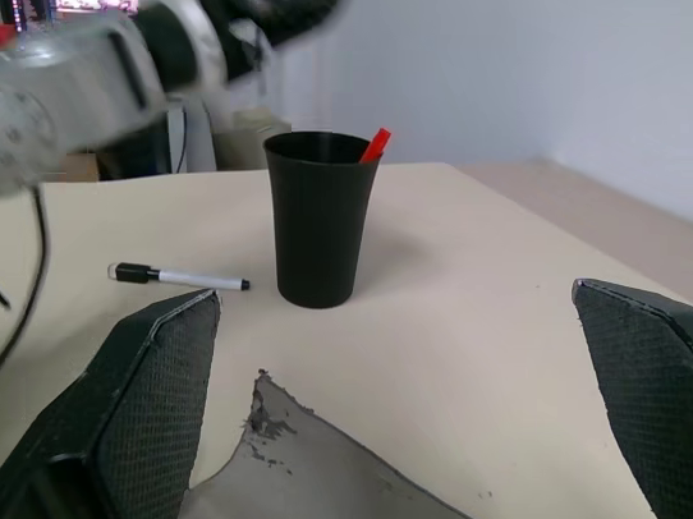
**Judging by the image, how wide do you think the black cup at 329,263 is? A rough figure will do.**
Close to 7 cm.

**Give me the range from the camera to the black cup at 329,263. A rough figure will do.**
It's roughly 36 cm from the lens.

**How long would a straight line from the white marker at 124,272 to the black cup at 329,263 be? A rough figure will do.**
approx 16 cm

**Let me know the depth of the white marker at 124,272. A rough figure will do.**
The camera is 38 cm from the white marker at 124,272.

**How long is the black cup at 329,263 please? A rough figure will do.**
Looks like 13 cm.

